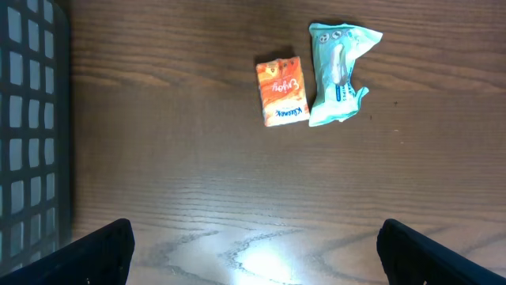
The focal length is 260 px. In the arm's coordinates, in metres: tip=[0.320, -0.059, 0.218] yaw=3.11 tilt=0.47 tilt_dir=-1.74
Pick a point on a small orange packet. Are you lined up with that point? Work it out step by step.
Small orange packet: at (281, 88)
Spot straight below the gripper: (241, 171)
Offset right in the picture: about 0.044 m
Offset up in the picture: about 0.097 m
Picture right, in the arm's axes = (cos(yaw), sin(yaw)) = (cos(3.11), sin(3.11)) = (-1.000, 0.032)
Picture up, in the arm's axes = (-sin(yaw), cos(yaw)) = (-0.032, -1.000)
Move = offset right * picture right + offset up * picture up = 0.044 * (-1.000, 0.032) + 0.097 * (-0.032, -1.000) = (-0.047, -0.096) m
Goal = tip + move = (0.320, -0.059) + (-0.047, -0.096) = (0.273, -0.155) m
Length of the move = sqrt((-0.047)^2 + (-0.096)^2) = 0.107 m
Lined up (within 0.02 m)? 0.107 >= 0.02, so no
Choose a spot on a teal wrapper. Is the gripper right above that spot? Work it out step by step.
Teal wrapper: at (343, 40)
Spot straight below the gripper: (241, 171)
Offset right in the picture: about 0.110 m
Offset up in the picture: about 0.150 m
Picture right, in the arm's axes = (cos(yaw), sin(yaw)) = (cos(3.11), sin(3.11)) = (-1.000, 0.032)
Picture up, in the arm's axes = (-sin(yaw), cos(yaw)) = (-0.032, -1.000)
Move = offset right * picture right + offset up * picture up = 0.110 * (-1.000, 0.032) + 0.150 * (-0.032, -1.000) = (-0.115, -0.146) m
Goal = tip + move = (0.320, -0.059) + (-0.115, -0.146) = (0.205, -0.205) m
Length of the move = sqrt((-0.115)^2 + (-0.146)^2) = 0.186 m
Lined up (within 0.02 m)? 0.186 >= 0.02, so no
